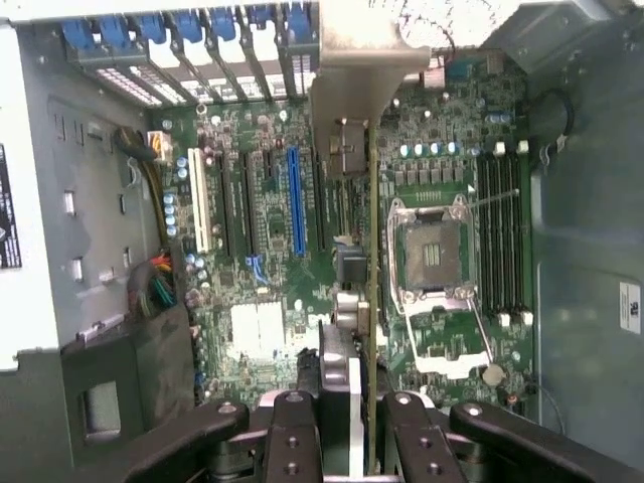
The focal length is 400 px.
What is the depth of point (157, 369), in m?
0.264
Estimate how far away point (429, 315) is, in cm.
35.5
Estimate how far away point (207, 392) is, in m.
0.356
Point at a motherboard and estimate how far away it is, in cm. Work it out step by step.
Pixel: (260, 215)
Edge pixels: (186, 263), (529, 221)
Apparent span = √((529 - 186)² + (263 - 221)²) = 346 px
True span ≈ 30.4 cm
Depth = focal length × true span / apparent span = 400 × 30.4 / 346 = 35.1 cm
